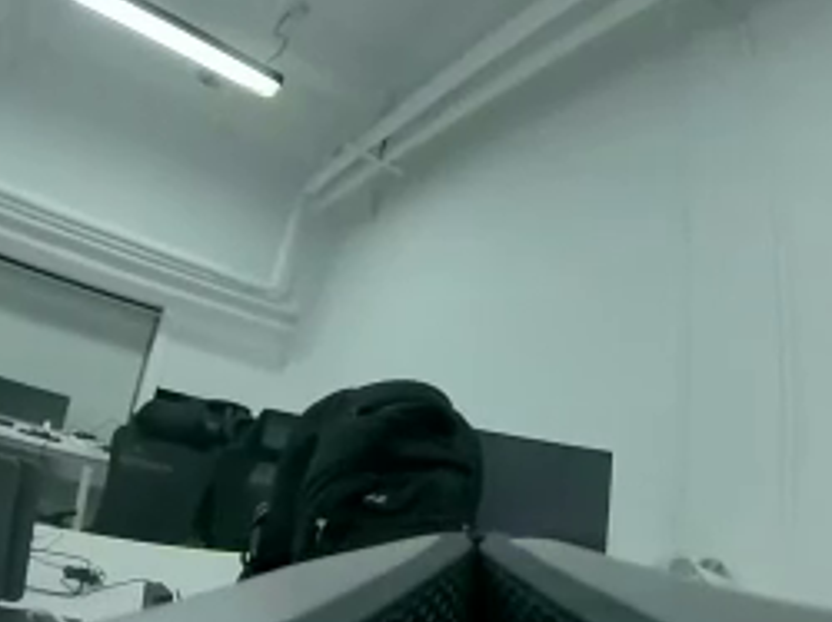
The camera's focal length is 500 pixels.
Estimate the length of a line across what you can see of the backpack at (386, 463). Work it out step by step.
Physical size ≈ 30.8 cm
Edge pixels: (270, 488), (482, 443)
Size in the image = √((482 - 270)² + (488 - 443)²) = 217 px
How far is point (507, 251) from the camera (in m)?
2.177
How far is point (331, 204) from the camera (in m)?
3.484
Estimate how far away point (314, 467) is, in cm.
59.1
